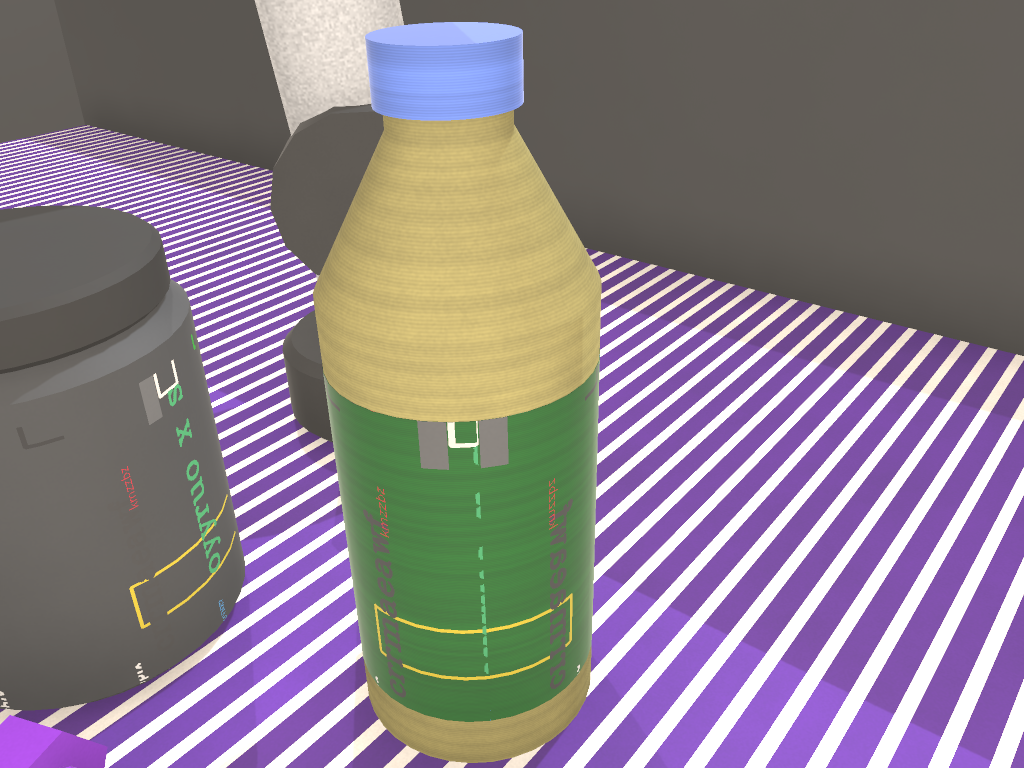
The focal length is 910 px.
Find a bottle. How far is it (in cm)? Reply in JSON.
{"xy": [463, 405], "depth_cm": 17.7}
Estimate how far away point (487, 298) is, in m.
0.172
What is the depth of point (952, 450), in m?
0.345
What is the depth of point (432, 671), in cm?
21.4
